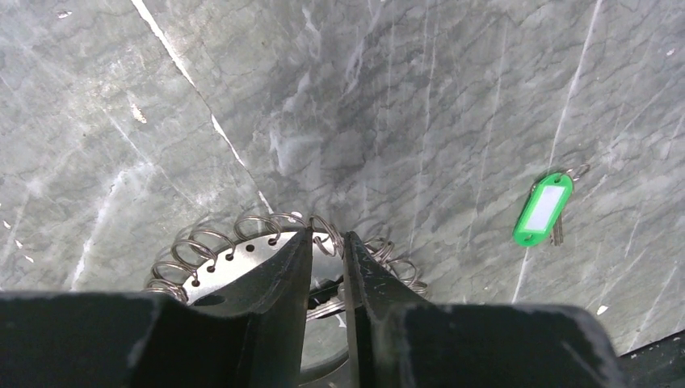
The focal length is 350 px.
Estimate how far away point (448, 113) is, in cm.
16.5
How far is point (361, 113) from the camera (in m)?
0.158
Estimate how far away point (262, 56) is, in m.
0.140
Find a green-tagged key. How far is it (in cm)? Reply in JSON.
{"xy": [552, 190], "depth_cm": 19.1}
